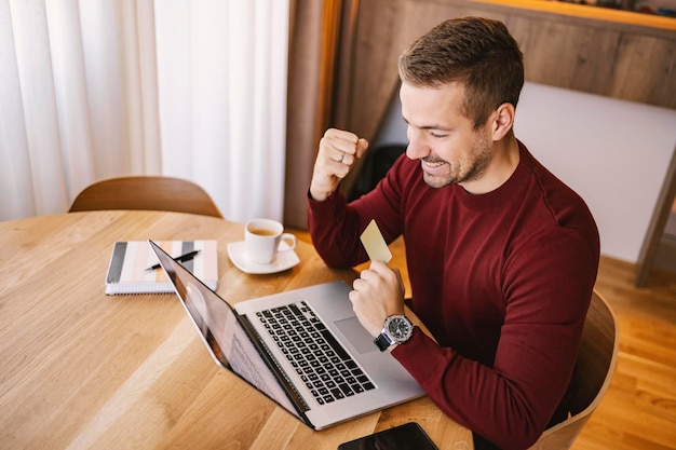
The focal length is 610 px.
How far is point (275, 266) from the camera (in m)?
1.33
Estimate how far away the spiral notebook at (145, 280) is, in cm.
124.8
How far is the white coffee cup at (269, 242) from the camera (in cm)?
130.6
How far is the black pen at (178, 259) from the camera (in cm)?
129.8
